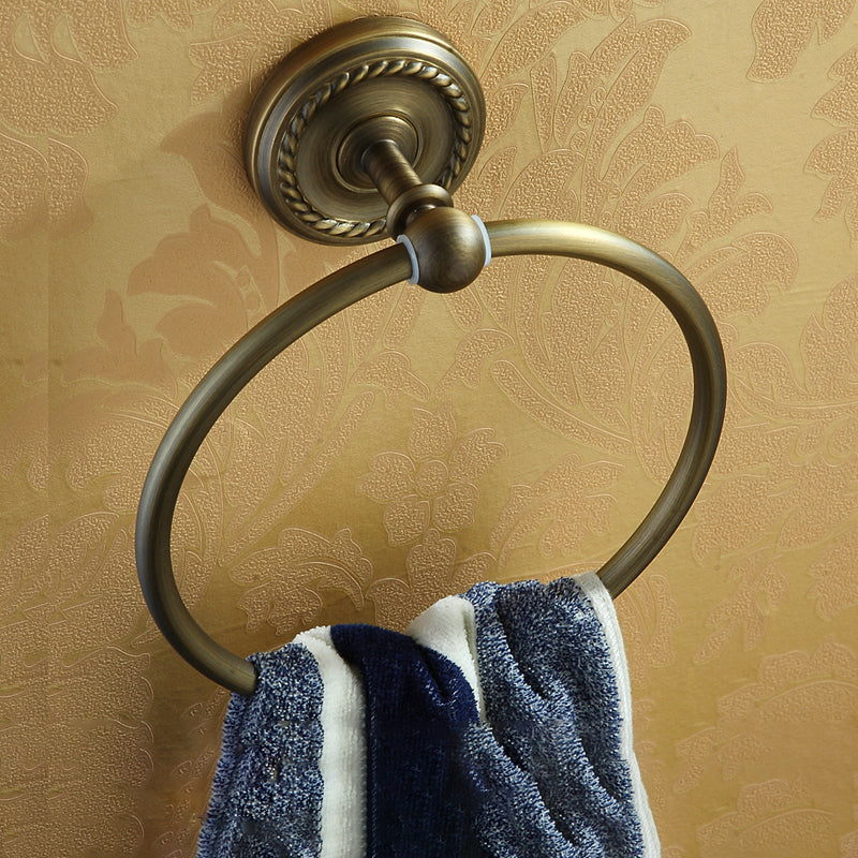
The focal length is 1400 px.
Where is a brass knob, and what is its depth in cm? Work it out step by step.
Pixel: (446, 248)
Endpoints: (432, 208), (459, 289)
Size in pixels = √((459 - 432)² + (289 - 208)²) = 85 px
Real size ≈ 2.1 cm
Distance from the camera = focal length · real size / size in pixels = 1400 · 2.1 / 85 = 34.6 cm
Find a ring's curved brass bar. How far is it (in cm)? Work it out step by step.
Pixel: (376, 281)
Endpoints: (141, 504), (711, 320)
Size in pixels = √((711 - 141)² + (504 - 320)²) = 599 px
Real size ≈ 16.0 cm
Distance from the camera = focal length · real size / size in pixels = 1400 · 16.0 / 599 = 37.4 cm
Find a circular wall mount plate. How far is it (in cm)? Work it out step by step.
Pixel: (356, 114)
Endpoints: (257, 193), (461, 56)
Size in pixels = √((461 - 257)² + (193 - 56)²) = 246 px
Real size ≈ 6.7 cm
Distance from the camera = focal length · real size / size in pixels = 1400 · 6.7 / 246 = 38.1 cm
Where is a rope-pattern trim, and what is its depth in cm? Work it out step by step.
Pixel: (339, 87)
Endpoints: (283, 198), (453, 80)
Size in pixels = √((453 - 283)² + (198 - 80)²) = 207 px
Real size ≈ 5.7 cm
Distance from the camera = focal length · real size / size in pixels = 1400 · 5.7 / 207 = 38.6 cm
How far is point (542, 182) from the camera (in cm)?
41.9
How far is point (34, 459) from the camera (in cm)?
40.8
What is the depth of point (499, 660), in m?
0.415
